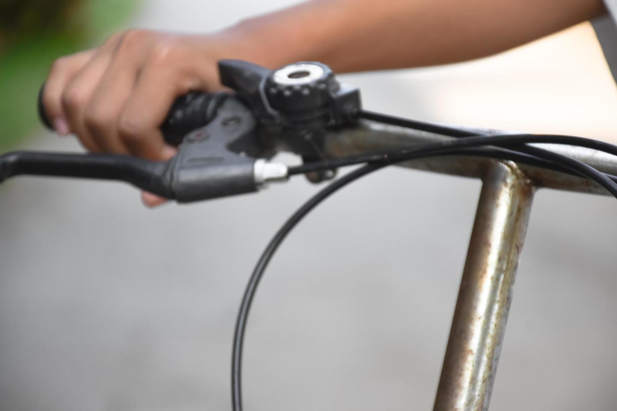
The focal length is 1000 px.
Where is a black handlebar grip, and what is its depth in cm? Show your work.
Location: (178, 115)
Opposite edges: (39, 116), (216, 111)
Apparent size = sqrt((216 - 39)**2 + (116 - 111)**2) = 177 px
Physical size ~ 9.4 cm
Depth = focal length * physical size / apparent size = 1000 * 9.4 / 177 = 53.1 cm
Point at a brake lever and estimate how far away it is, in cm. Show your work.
Location: (220, 133)
Opposite edges: (0, 180), (358, 99)
Apparent size = sqrt((358 - 0)**2 + (180 - 99)**2) = 367 px
Physical size ~ 17.2 cm
Depth = focal length * physical size / apparent size = 1000 * 17.2 / 367 = 46.9 cm
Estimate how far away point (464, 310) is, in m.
0.424
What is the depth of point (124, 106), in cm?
53.6
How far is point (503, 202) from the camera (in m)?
0.428
